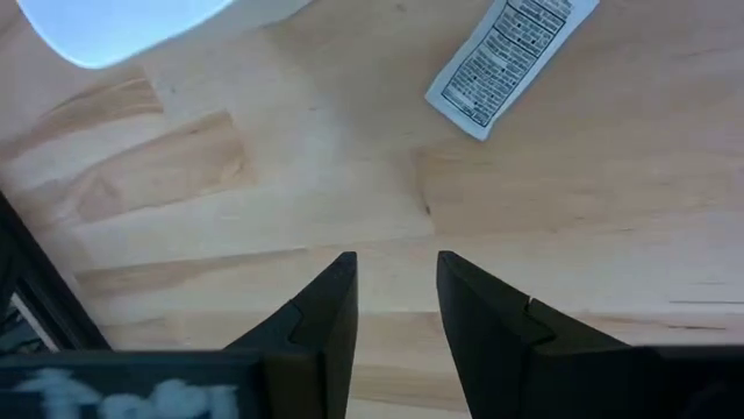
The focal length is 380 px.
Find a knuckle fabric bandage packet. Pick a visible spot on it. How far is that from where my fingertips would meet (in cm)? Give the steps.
Where the fingertips would meet: at (407, 273), depth ≈ 10.9 cm
Knuckle fabric bandage packet: at (526, 28), depth ≈ 12.7 cm
Ahead = object depth − fingertip depth = 12.7 − 10.9 = 1.8 cm
Right of the fingertips ≈ 4.2 cm
Down from the fingertips ≈ -7.9 cm
Straight-line distance = √(ahead² + right² + down²) = √(1.8² + 4.2² + (-7.9)²) = 9.1 cm
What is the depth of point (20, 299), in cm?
39.7
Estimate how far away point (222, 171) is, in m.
0.226
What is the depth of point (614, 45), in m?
0.122
